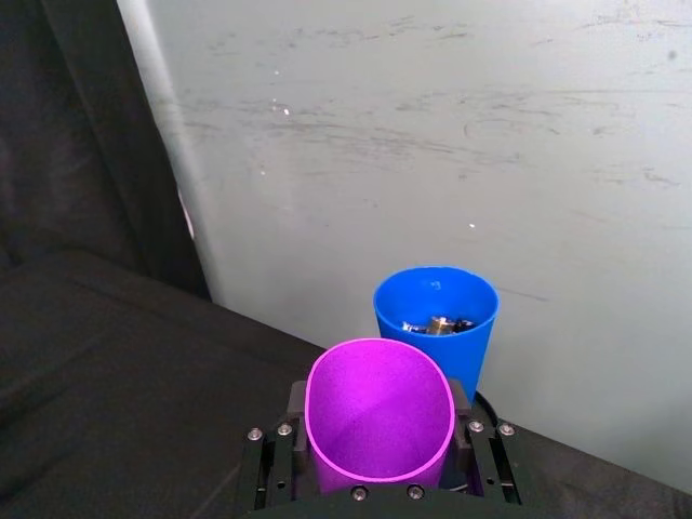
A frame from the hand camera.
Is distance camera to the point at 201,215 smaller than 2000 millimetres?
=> Yes.
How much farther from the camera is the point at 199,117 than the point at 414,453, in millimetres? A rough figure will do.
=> About 660 millimetres.
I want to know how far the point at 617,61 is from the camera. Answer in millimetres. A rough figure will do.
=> The camera is 408 millimetres from the point at 617,61.
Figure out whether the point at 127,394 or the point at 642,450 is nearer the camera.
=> Closer: the point at 127,394
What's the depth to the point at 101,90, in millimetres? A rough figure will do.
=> The point at 101,90 sits about 702 millimetres away.
